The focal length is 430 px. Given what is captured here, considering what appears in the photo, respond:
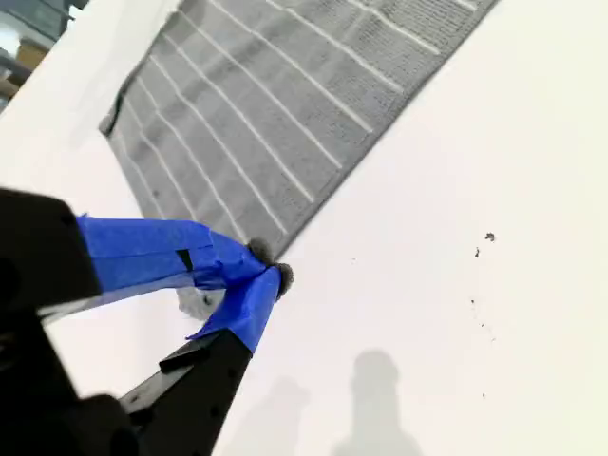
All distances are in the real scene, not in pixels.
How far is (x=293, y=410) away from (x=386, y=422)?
51mm

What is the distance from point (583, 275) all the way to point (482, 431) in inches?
2.77

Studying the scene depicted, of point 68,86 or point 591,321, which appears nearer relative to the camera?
point 591,321

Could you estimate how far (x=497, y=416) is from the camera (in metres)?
0.165

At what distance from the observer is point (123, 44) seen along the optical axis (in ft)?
1.484

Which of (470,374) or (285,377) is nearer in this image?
(470,374)

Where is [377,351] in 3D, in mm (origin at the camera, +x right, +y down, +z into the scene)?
(32, 58, 199)

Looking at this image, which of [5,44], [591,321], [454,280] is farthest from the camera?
[5,44]

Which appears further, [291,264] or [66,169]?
[66,169]

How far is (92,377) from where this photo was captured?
330mm

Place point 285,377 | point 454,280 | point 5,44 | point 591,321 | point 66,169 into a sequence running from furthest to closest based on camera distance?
1. point 5,44
2. point 66,169
3. point 285,377
4. point 454,280
5. point 591,321

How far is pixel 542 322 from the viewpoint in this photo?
0.162 metres

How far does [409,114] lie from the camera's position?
215 mm

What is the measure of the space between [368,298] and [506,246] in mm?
67

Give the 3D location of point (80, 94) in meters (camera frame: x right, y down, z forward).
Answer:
(-0.258, -0.151, 0.488)

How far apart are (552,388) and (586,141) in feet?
0.305

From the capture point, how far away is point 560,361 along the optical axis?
0.156 meters

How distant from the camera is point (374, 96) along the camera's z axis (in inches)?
9.03

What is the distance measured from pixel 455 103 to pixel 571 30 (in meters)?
0.051

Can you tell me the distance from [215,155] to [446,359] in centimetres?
20.6

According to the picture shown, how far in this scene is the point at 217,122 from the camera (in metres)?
0.313

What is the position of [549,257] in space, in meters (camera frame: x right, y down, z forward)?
(0.092, 0.012, 0.165)

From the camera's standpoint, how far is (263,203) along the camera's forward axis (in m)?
0.264
